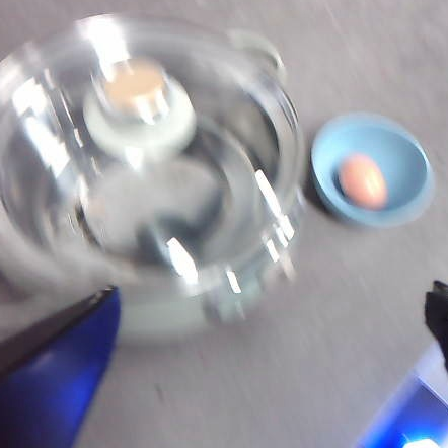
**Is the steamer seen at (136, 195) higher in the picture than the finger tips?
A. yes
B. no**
A

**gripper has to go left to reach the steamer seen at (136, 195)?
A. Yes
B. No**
A

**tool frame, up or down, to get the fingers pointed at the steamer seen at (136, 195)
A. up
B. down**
B

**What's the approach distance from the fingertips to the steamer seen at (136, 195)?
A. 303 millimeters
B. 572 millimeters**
A

